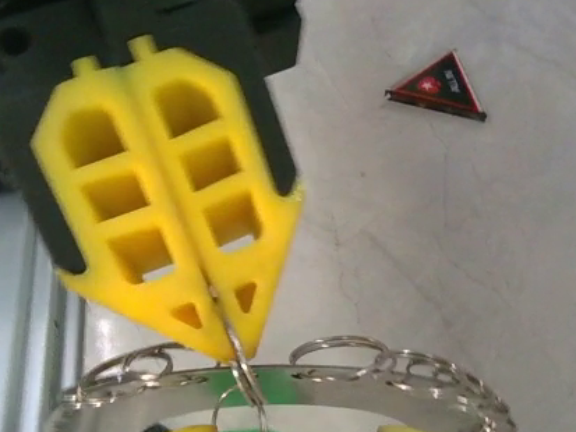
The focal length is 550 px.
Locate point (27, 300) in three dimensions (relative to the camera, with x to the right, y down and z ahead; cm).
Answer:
(-15.3, 5.0, 31.7)

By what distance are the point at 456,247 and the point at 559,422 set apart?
0.355ft

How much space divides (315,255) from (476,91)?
0.564 feet

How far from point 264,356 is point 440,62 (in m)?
0.242

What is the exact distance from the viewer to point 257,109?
10.6 centimetres

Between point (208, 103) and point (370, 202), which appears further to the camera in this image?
point (370, 202)

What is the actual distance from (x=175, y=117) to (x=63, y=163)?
0.073 feet

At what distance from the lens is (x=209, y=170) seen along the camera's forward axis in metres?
0.107

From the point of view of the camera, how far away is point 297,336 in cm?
29.8

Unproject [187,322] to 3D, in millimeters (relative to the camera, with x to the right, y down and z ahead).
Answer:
(-20, 21, 108)

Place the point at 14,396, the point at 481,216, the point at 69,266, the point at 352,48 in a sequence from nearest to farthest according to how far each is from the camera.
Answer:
the point at 69,266, the point at 14,396, the point at 481,216, the point at 352,48

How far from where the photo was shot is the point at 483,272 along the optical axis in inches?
12.35

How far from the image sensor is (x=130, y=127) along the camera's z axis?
10.0 cm

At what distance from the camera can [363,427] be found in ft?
0.890

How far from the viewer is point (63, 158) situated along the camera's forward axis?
9.9 centimetres

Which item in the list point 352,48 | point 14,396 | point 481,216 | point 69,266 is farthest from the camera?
point 352,48

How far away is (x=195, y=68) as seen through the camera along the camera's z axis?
0.336ft

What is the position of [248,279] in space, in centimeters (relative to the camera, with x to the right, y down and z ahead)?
(-0.8, 1.3, 10.8)

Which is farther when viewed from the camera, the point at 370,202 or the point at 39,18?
the point at 370,202

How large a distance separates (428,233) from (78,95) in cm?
26.2

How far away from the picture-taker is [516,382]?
27.9cm

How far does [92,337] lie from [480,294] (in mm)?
219

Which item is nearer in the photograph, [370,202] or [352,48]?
[370,202]
